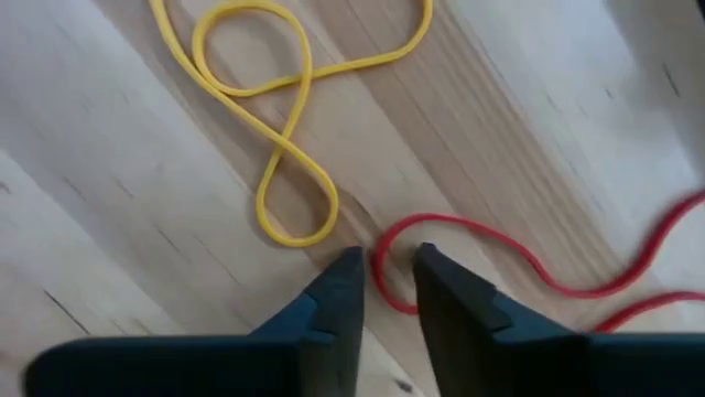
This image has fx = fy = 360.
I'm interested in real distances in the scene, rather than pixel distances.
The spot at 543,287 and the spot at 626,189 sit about 4 cm from each other.
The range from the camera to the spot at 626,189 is 11 cm.
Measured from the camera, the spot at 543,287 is 11 cm away.
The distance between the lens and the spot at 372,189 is 10 cm.
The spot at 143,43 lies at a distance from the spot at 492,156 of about 9 cm.
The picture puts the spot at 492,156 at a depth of 10 cm.
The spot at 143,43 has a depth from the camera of 8 cm.
